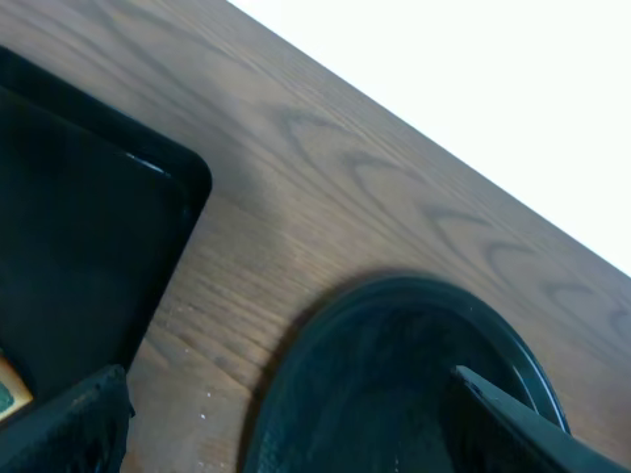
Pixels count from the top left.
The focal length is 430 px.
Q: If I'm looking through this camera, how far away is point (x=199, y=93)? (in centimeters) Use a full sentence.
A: Measured from the camera, point (x=199, y=93) is 38.1 centimeters away.
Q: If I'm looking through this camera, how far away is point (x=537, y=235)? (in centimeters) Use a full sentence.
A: Measured from the camera, point (x=537, y=235) is 57.7 centimeters away.
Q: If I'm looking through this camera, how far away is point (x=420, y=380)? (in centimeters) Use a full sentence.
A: Measured from the camera, point (x=420, y=380) is 40.2 centimeters away.
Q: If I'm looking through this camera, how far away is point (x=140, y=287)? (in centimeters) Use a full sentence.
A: Measured from the camera, point (x=140, y=287) is 30.1 centimeters away.
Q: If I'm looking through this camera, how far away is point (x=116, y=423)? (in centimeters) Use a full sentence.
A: Measured from the camera, point (x=116, y=423) is 9.0 centimeters away.
